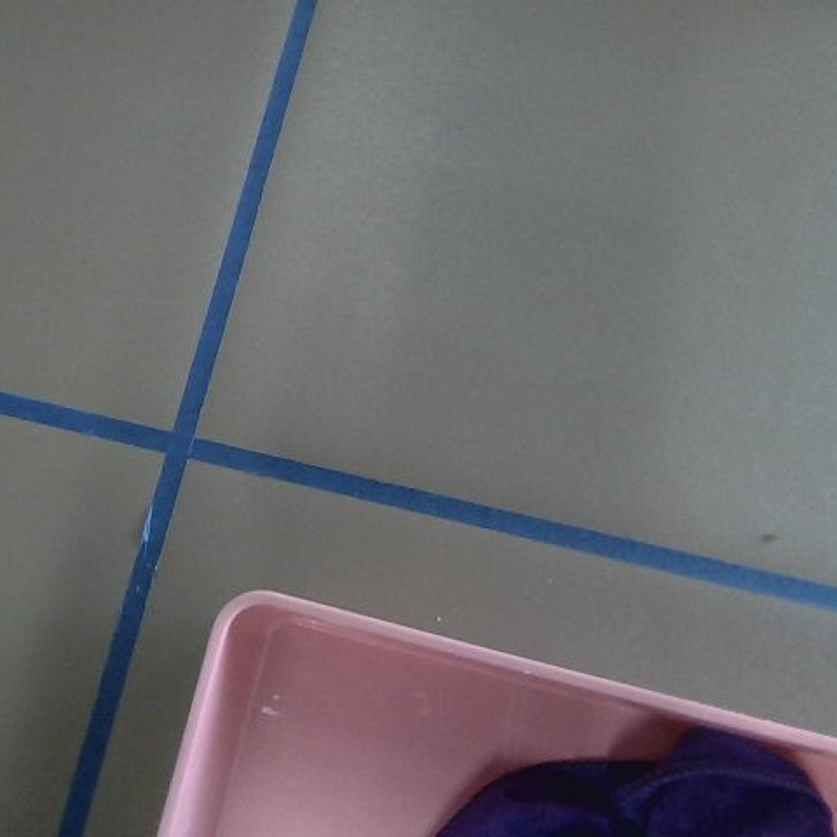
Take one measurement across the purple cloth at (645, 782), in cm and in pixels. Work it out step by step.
True span: about 12.1 cm
Endpoints: (494, 782), (809, 782)
Span in pixels = 809 - 494 = 315 px
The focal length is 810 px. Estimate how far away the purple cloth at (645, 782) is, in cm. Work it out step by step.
Depth = focal length * true span / span in pixels = 810 * 12.1 / 315 = 31.1 cm
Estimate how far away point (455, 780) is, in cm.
33.1
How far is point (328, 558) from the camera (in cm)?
35.1
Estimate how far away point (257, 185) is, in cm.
38.9
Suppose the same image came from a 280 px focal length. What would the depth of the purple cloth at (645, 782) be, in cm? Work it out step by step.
Depth = focal length * true span / span in pixels = 280 * 12.1 / 315 = 10.8 cm
